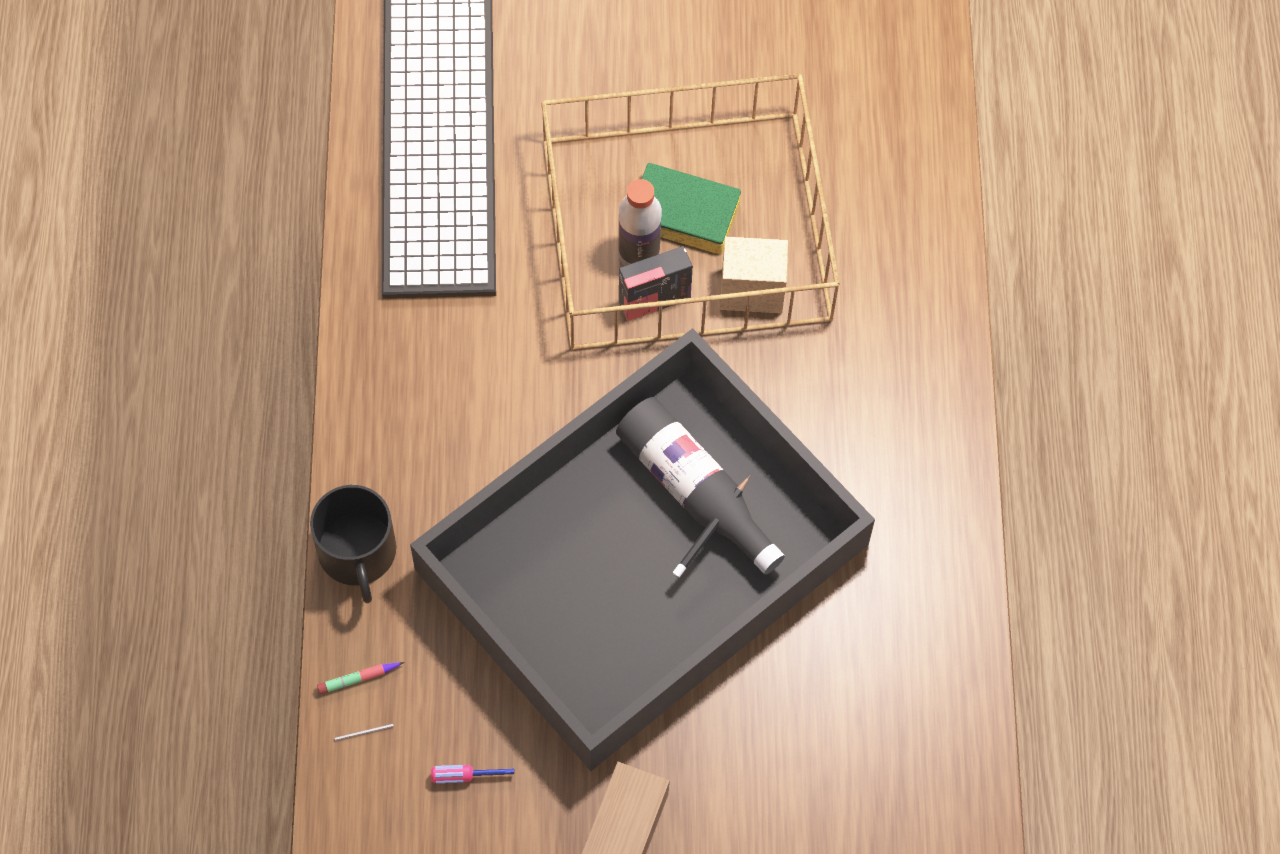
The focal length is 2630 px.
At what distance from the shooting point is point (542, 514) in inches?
114.31

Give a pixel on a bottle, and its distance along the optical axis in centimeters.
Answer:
(639,223), 293.3 centimeters

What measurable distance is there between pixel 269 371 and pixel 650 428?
111.9 cm

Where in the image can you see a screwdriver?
[462,773]

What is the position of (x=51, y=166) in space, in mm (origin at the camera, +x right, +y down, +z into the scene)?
(-892, -395, 3986)

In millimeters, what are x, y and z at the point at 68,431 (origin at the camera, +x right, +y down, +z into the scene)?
(-828, 7, 3808)

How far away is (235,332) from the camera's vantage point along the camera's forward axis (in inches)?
152.60

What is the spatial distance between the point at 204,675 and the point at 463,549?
2.958 ft

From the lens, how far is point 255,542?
3.74 metres

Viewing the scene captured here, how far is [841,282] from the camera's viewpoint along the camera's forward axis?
302.9 cm

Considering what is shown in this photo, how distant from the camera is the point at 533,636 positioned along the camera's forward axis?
284.5 centimetres

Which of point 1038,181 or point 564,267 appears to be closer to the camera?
point 564,267

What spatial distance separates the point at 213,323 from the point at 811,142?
1221 mm

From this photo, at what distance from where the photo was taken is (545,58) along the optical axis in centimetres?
314.7

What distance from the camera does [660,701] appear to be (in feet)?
9.09

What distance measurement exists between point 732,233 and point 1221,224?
1201 mm

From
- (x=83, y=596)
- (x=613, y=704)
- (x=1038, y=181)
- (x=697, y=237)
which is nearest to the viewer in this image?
(x=613, y=704)

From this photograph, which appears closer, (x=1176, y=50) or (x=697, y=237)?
(x=697, y=237)

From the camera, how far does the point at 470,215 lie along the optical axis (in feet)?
9.98
